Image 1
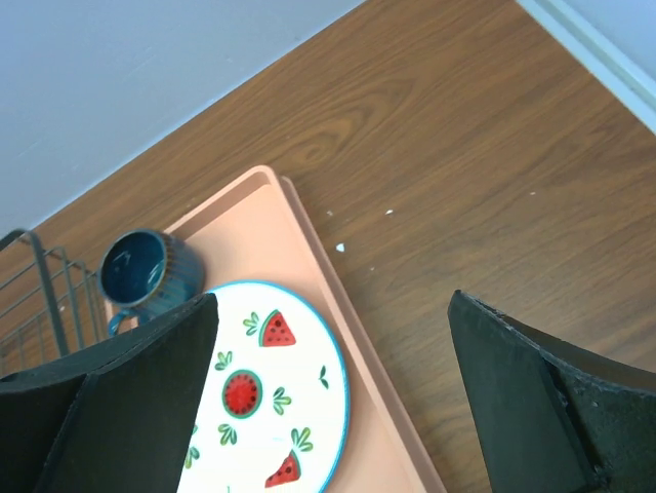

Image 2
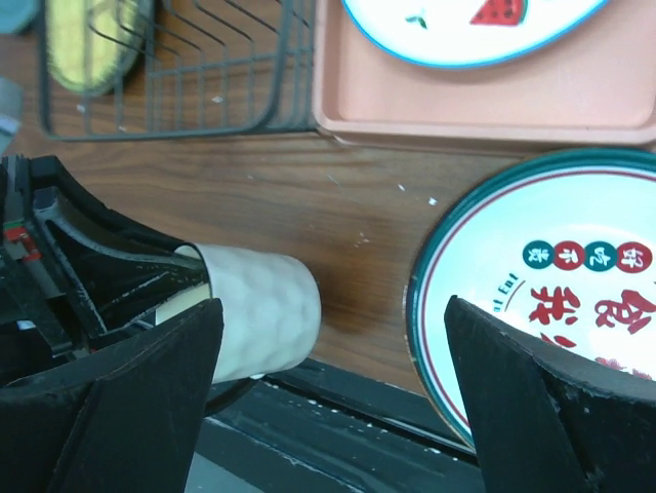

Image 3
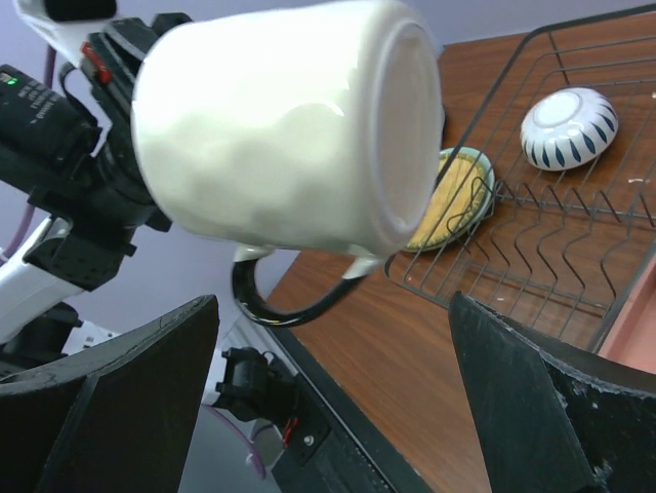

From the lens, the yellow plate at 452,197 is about 0.621 meters away.
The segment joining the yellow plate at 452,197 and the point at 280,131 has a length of 0.549 meters.
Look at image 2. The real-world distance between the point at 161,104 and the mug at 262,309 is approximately 0.310 meters.
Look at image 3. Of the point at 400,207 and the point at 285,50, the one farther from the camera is the point at 400,207.
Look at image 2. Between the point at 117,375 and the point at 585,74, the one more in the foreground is the point at 117,375.
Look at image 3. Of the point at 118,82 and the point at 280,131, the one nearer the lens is the point at 280,131.
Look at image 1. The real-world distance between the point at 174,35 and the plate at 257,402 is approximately 0.385 meters.
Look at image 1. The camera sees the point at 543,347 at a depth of 0.091 meters.
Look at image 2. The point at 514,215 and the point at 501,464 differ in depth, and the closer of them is the point at 501,464.
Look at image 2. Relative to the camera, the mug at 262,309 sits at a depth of 0.246 meters.
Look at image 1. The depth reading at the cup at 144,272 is 0.398 meters.
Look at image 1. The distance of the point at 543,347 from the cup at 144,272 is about 0.388 meters.
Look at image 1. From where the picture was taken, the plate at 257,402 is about 0.338 meters away.
